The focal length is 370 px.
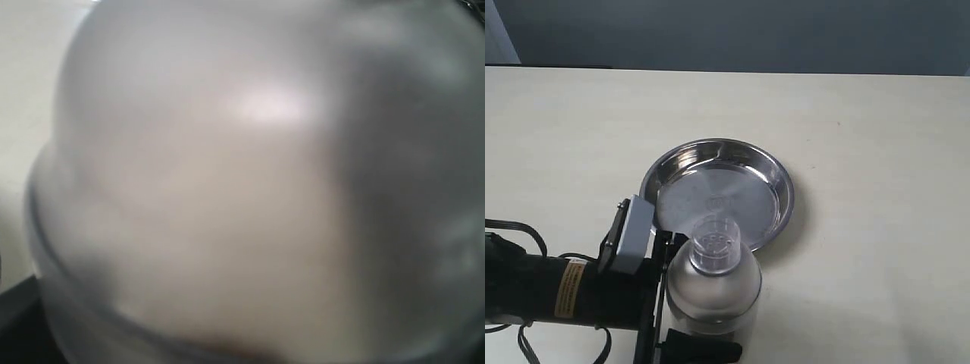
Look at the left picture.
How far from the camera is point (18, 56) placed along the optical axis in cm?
42.9

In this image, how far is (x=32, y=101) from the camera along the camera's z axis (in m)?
0.362

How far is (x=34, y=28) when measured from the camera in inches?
19.91

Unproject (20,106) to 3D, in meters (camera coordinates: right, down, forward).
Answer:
(-0.206, -0.055, 0.351)

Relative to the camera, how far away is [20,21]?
51.4 centimetres

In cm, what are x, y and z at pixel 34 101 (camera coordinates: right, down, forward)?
(-19.9, -6.2, 36.3)

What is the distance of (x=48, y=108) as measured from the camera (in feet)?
1.171

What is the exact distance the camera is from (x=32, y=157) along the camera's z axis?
0.301 metres

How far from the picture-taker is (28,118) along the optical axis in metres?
0.339

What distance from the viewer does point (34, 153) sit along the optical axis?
1.000ft

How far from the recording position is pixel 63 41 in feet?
1.588
